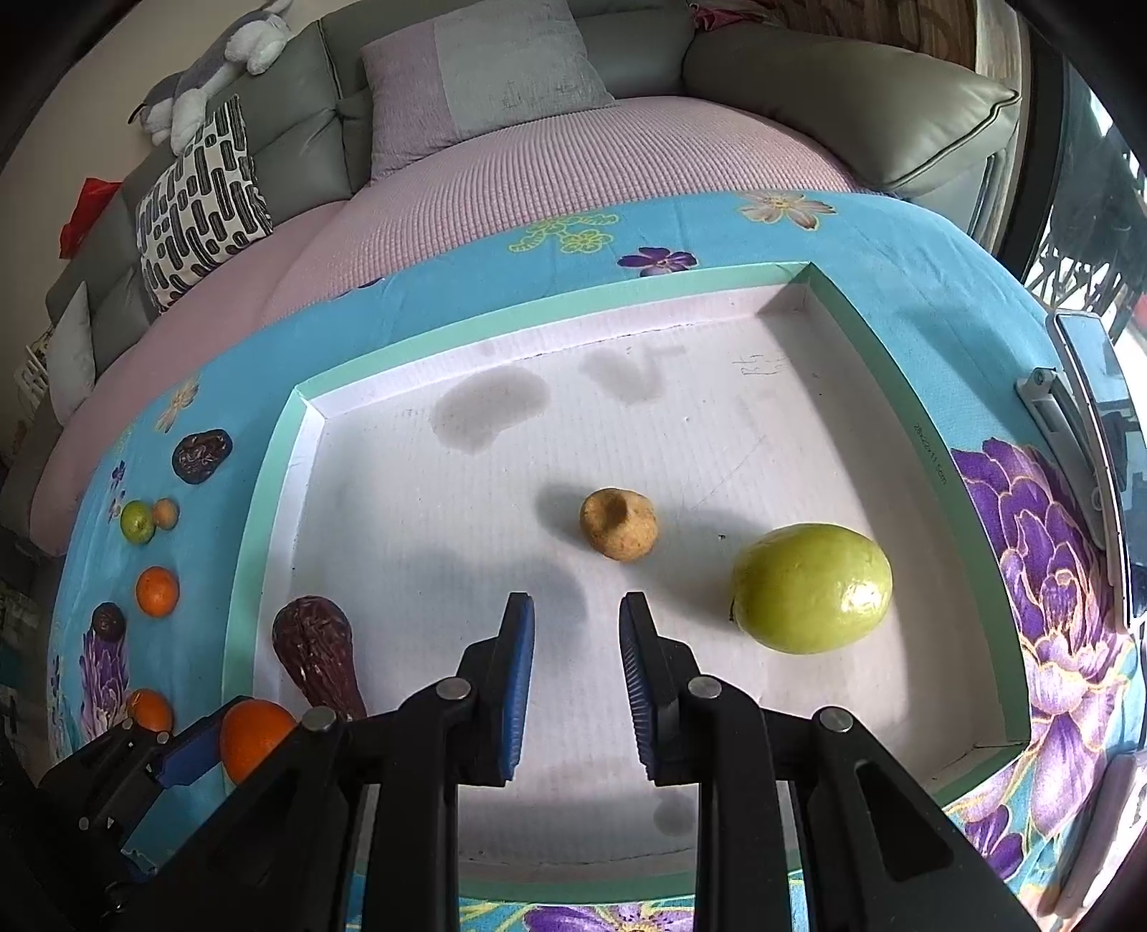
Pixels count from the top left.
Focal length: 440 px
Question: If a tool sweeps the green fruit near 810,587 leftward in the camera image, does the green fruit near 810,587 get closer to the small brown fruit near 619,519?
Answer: yes

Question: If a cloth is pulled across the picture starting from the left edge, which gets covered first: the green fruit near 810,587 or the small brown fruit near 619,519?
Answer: the small brown fruit

